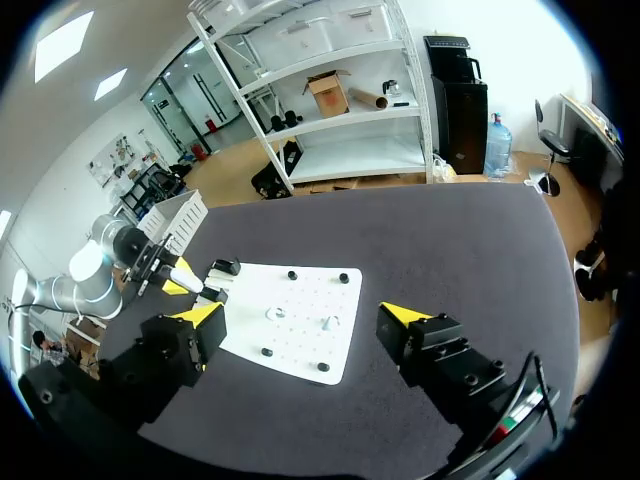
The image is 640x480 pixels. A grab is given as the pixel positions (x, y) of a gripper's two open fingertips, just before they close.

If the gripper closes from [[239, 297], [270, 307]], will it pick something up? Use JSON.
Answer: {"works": false, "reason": "misses"}

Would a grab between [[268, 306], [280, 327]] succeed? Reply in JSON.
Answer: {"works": true}

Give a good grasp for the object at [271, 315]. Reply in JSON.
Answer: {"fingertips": [[270, 303], [284, 327]]}

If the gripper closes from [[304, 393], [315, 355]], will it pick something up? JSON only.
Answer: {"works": false, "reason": "slips"}

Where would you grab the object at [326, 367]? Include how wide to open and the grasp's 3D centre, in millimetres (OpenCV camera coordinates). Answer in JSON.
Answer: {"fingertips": [[321, 345], [326, 388]], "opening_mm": 57, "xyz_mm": [19, 158, 214]}

